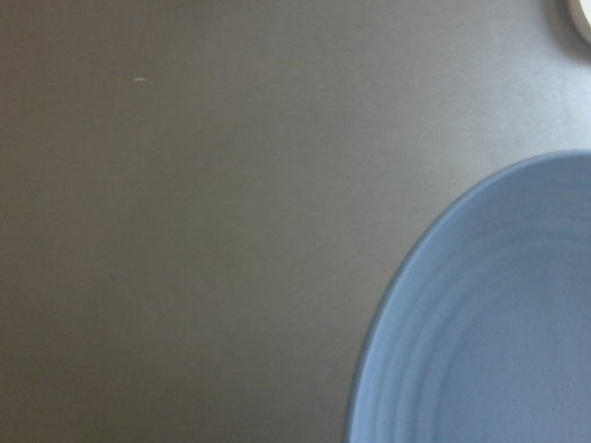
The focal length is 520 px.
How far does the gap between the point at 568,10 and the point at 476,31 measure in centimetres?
11.2

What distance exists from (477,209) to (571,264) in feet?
0.183

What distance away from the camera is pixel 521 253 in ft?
0.624

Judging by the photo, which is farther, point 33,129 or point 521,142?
point 521,142

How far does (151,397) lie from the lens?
0.195 m

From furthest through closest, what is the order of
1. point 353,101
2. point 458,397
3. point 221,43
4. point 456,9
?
point 456,9 > point 353,101 > point 221,43 > point 458,397

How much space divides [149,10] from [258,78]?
0.179ft

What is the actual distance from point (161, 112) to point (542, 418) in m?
0.191

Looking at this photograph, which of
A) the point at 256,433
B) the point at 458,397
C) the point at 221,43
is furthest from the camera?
the point at 221,43

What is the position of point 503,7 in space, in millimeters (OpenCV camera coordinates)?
(141, -146, 347)

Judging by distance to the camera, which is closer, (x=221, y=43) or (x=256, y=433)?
(x=256, y=433)

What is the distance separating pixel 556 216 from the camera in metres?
0.190

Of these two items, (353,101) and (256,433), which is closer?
(256,433)

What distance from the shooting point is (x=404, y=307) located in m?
0.164

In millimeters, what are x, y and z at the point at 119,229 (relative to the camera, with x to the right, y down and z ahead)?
(-67, 3, 200)

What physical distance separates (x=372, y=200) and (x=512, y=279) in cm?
8.8

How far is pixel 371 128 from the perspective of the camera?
0.887 ft

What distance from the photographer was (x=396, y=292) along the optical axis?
15.8 cm

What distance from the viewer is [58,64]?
0.200 metres

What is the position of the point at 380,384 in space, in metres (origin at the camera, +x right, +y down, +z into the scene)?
(0.026, 0.051, 0.163)

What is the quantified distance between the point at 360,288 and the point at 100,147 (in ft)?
0.434

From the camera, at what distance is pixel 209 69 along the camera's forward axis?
23.1 centimetres

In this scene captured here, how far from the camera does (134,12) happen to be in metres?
0.218
